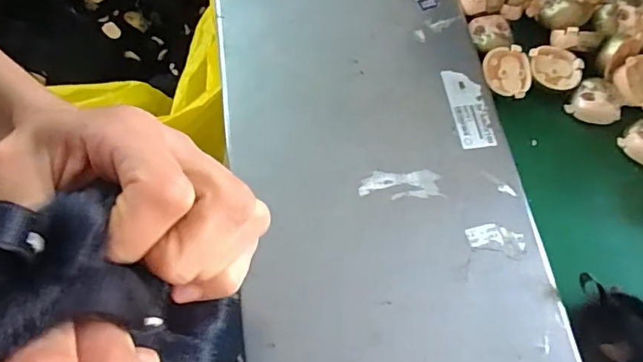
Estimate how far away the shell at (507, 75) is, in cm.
49.6
